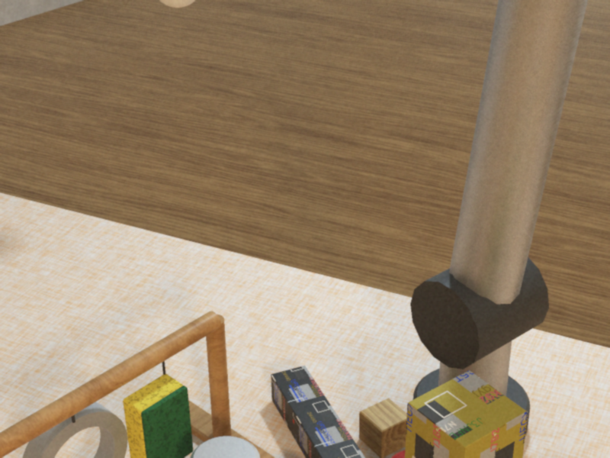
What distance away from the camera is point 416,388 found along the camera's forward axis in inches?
49.36

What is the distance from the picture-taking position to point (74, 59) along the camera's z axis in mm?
4044

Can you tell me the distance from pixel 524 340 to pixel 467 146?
6.832ft

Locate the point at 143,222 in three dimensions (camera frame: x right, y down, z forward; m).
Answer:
(-0.442, -0.018, 3.051)

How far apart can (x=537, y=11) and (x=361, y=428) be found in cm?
51.0

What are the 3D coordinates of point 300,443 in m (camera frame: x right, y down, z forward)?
(-0.005, 0.234, 1.215)

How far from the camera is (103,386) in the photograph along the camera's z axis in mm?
1044

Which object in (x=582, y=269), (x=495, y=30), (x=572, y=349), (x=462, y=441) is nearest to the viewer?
(x=462, y=441)

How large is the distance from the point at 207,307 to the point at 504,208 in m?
0.523

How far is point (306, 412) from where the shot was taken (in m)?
1.211

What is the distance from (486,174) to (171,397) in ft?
1.219

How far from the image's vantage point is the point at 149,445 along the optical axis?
1.086 meters

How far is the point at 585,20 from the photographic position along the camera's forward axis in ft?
14.137

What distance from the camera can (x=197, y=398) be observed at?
1.294 meters

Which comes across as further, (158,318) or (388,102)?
(388,102)

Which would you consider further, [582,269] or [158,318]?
[582,269]

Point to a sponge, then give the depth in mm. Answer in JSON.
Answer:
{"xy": [158, 420], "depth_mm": 1083}

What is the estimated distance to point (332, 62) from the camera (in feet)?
13.076
